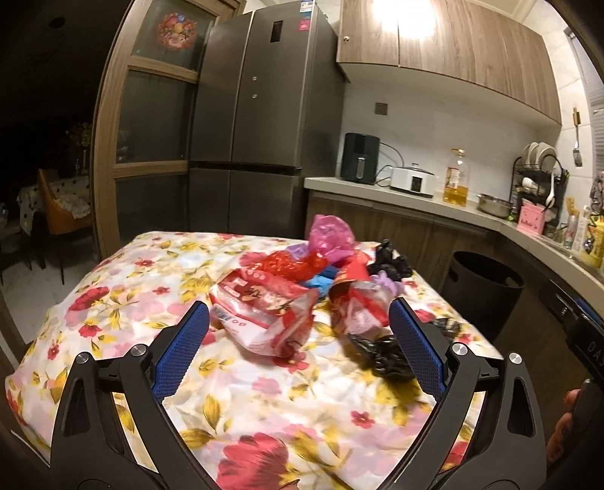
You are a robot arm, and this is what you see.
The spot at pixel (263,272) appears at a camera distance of 329 mm.
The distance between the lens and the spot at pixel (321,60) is 904 mm.
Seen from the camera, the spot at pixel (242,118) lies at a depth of 996 mm.
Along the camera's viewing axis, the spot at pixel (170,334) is 79 mm out.
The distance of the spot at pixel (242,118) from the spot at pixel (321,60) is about 509 mm.
